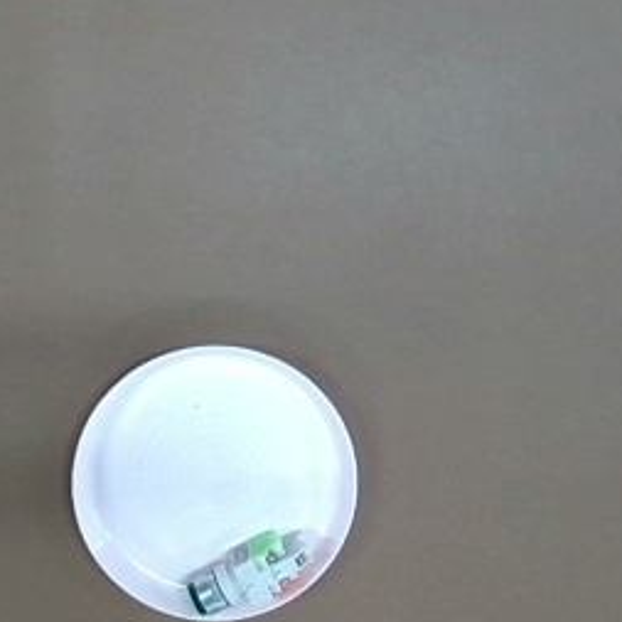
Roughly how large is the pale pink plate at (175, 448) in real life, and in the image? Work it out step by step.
Actual size ≈ 18.7 cm
Opposite edges: (70, 483), (357, 483)
Apparent size = 357 − 70 = 287 px
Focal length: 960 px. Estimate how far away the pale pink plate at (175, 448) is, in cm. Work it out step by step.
Depth = focal length × actual size ÷ apparent size = 960 × 18.7 ÷ 287 = 62.6 cm
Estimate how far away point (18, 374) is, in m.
0.620
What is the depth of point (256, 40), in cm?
59.2
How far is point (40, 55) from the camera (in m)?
0.590
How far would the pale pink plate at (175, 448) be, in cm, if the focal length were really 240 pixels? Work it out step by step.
Depth = focal length × actual size ÷ apparent size = 240 × 18.7 ÷ 287 = 15.6 cm
